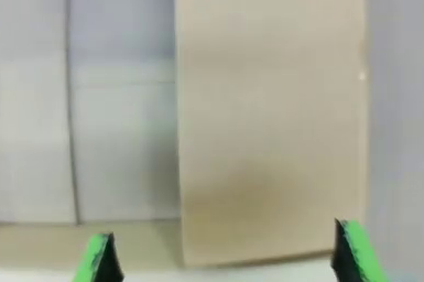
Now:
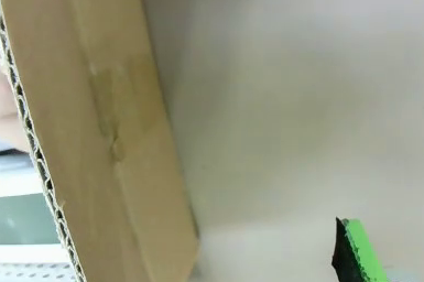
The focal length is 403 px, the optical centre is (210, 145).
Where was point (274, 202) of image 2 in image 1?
[384, 177]
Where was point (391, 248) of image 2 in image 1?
out of view
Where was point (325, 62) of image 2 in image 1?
out of view
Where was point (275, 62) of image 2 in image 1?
[399, 71]
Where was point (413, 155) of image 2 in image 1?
out of view
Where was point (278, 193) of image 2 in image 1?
[387, 170]
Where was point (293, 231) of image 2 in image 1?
[392, 204]
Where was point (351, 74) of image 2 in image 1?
out of view
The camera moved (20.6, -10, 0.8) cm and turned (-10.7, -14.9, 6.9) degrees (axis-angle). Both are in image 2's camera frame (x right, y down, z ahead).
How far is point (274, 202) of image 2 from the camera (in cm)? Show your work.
Same point in image 1: (384, 177)
Lens distortion: too large to triangulate
Depth ≈ 29.9 cm
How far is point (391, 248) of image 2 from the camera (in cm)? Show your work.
Same point in image 1: out of view, so can't triangulate
Depth ≈ 28.9 cm
